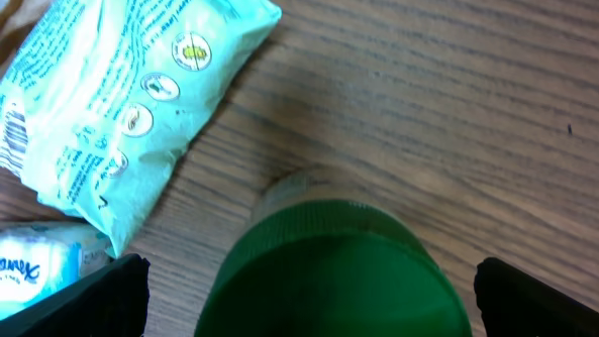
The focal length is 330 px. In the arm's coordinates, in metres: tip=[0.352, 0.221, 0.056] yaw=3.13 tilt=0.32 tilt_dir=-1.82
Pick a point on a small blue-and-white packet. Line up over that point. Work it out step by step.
Small blue-and-white packet: pixel (36, 261)
Where the gripper would land: (319, 273)
Gap right in the picture ≈ -0.108 m
Gap up in the picture ≈ -0.011 m (measured parallel to the ground, though from here the point appears above the landing spot)
Picture right, in the arm's axes = (cos(yaw), sin(yaw)) = (cos(3.13), sin(3.13)) = (-1.000, 0.012)
Picture up, in the arm's axes = (-sin(yaw), cos(yaw)) = (-0.012, -1.000)
Move = gap right × picture right + gap up × picture up = -0.108 × (-1.000, 0.012) + (-0.011) × (-0.012, -1.000) = (0.108, 0.010) m
Target = tip + move = (0.352, 0.221) + (0.108, 0.010) = (0.460, 0.231) m
Length of the move = √(0.108² + 0.010²) = 0.108 m
Already lined up (within 0.02 m)? 0.108 ≥ 0.02, so no
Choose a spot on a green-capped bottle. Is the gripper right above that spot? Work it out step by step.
Green-capped bottle: pixel (333, 270)
Where the gripper would land: (319, 273)
Gap right in the picture ≈ 0.001 m
Gap up in the picture ≈ 0.013 m
Picture right, in the arm's axes = (cos(yaw), sin(yaw)) = (cos(3.13), sin(3.13)) = (-1.000, 0.012)
Picture up, in the arm's axes = (-sin(yaw), cos(yaw)) = (-0.012, -1.000)
Move = gap right × picture right + gap up × picture up = 0.001 × (-1.000, 0.012) + 0.013 × (-0.012, -1.000) = (-0.001, -0.013) m
Target = tip + move = (0.352, 0.221) + (-0.001, -0.013) = (0.351, 0.208) m
Length of the move = √((-0.001)² + (-0.013)²) = 0.013 m
Lined up (within 0.02 m)? 0.013 < 0.02, so yes
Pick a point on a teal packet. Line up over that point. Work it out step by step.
Teal packet: pixel (111, 105)
Where the gripper would land: (319, 273)
Gap right in the picture ≈ -0.077 m
Gap up in the picture ≈ 0.049 m
Picture right, in the arm's axes = (cos(yaw), sin(yaw)) = (cos(3.13), sin(3.13)) = (-1.000, 0.012)
Picture up, in the arm's axes = (-sin(yaw), cos(yaw)) = (-0.012, -1.000)
Move = gap right × picture right + gap up × picture up = -0.077 × (-1.000, 0.012) + 0.049 × (-0.012, -1.000) = (0.076, -0.050) m
Target = tip + move = (0.352, 0.221) + (0.076, -0.050) = (0.428, 0.171) m
Length of the move = √(0.076² + (-0.050)²) = 0.091 m
Already lined up (within 0.02 m)? 0.091 ≥ 0.02, so no
